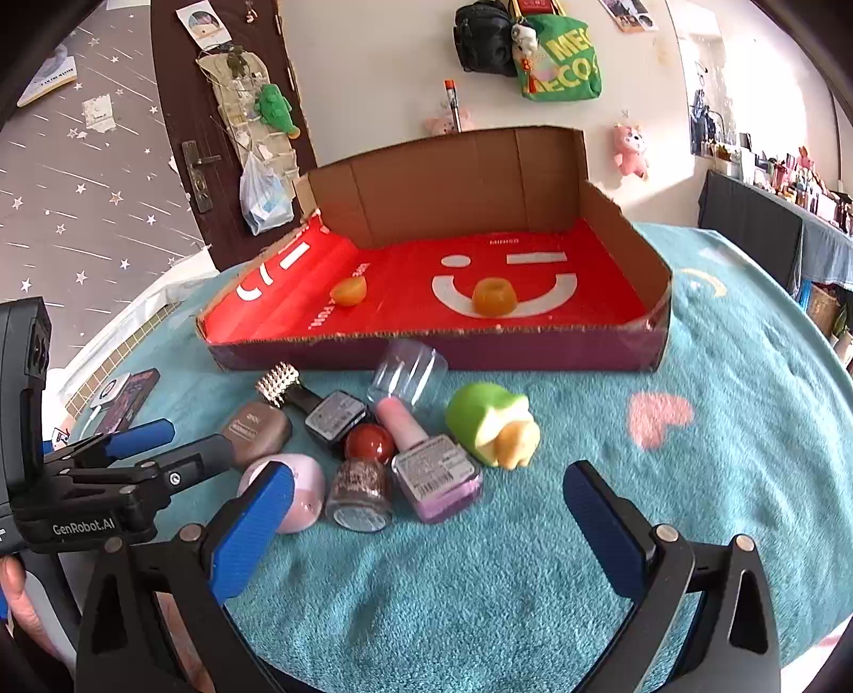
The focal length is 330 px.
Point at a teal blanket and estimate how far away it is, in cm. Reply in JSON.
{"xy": [318, 590], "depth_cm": 12.1}
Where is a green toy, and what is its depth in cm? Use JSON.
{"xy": [490, 419], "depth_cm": 14.1}
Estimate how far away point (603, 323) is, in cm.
21.3
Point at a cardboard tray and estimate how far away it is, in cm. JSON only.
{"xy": [398, 208], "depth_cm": 39.1}
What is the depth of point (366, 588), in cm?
12.1
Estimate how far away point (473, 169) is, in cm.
33.8
